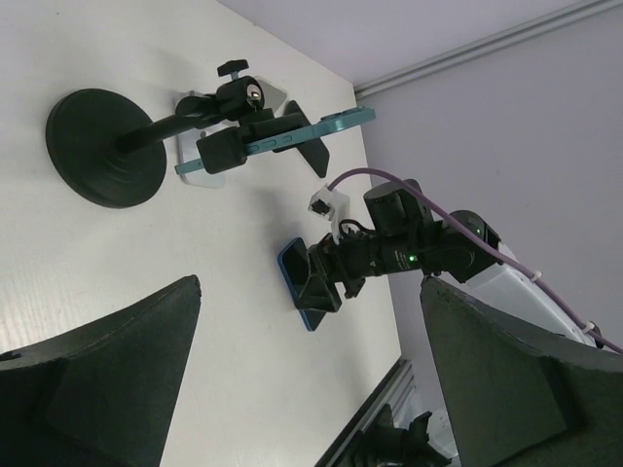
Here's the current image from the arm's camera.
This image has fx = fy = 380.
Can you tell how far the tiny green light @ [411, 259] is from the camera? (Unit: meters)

0.489 m from the camera.

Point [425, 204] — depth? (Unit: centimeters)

It's about 47.8 cm away.

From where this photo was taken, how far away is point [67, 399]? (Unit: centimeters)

6.9 cm from the camera.

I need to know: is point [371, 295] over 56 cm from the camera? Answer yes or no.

yes

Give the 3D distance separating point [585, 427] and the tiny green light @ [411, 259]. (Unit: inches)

About 17.2 in, straight-line.

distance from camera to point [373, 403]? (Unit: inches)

Roughly 31.4 in.

